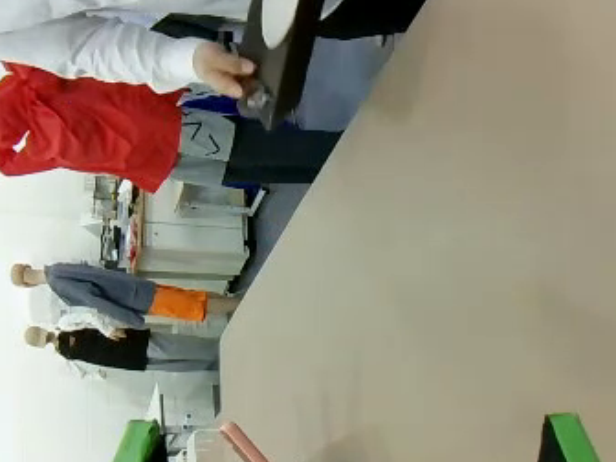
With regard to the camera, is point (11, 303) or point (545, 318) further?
point (11, 303)

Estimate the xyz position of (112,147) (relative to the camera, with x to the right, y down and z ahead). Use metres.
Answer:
(-0.774, -0.331, 2.545)

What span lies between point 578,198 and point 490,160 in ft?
0.34

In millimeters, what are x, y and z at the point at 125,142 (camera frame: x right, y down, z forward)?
(-717, -350, 2529)

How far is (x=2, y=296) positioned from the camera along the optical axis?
537.8cm

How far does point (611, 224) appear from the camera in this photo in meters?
0.35

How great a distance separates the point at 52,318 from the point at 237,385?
4358mm

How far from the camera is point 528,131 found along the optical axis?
42.7 cm

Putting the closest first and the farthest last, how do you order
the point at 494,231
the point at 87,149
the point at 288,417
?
the point at 494,231 < the point at 288,417 < the point at 87,149

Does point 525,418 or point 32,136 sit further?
point 32,136

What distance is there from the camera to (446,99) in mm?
537

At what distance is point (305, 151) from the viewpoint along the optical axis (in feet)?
8.32

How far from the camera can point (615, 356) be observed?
331mm

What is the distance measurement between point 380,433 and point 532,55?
366 mm

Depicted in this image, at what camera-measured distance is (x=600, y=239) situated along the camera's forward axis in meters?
0.35

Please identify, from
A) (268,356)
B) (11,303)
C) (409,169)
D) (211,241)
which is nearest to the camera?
(409,169)

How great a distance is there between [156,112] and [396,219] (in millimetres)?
2120

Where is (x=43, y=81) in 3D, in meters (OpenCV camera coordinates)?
(-1.059, -0.596, 2.464)

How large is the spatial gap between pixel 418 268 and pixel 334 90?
283.9 centimetres

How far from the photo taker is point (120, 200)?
4.90 m

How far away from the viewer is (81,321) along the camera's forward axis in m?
4.91

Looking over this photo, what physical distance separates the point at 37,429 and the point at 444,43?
17.748 ft

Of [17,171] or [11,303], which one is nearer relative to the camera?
[17,171]
